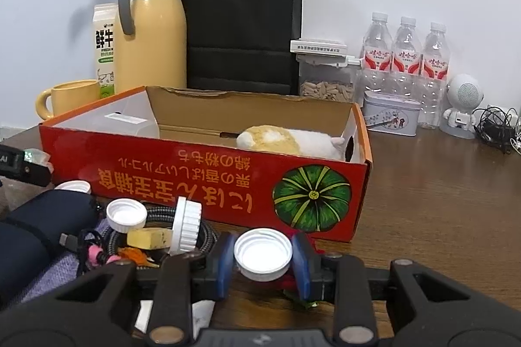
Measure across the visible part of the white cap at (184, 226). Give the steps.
Physical span ≈ 1.7 cm
Opposite edges: (172, 225), (199, 229)
Apparent span = sqrt((199 - 172)^2 + (229 - 225)^2) = 27 px
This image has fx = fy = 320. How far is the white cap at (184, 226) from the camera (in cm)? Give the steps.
Distance = focal length * physical span / apparent span = 320 * 1.7 / 27 = 20.1 cm
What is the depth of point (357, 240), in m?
0.257
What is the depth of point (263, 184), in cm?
24.5
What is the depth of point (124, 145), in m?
0.260
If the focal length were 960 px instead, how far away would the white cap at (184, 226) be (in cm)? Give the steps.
Distance = focal length * physical span / apparent span = 960 * 1.7 / 27 = 60.4 cm
